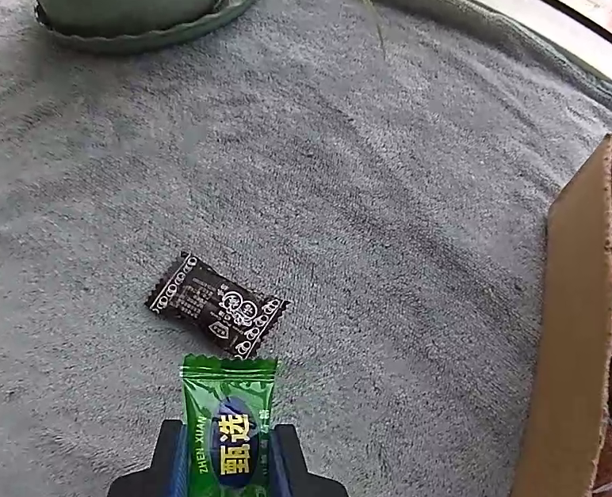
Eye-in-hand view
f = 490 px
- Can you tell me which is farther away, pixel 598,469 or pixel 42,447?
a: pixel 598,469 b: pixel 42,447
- b: pixel 42,447
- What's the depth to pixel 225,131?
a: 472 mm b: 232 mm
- b: 232 mm
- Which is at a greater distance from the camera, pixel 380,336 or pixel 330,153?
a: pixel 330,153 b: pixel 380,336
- a: pixel 330,153
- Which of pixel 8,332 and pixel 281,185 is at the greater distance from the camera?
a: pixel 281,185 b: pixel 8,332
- a: pixel 281,185
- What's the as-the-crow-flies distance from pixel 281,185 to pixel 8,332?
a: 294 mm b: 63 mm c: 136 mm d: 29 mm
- c: 136 mm
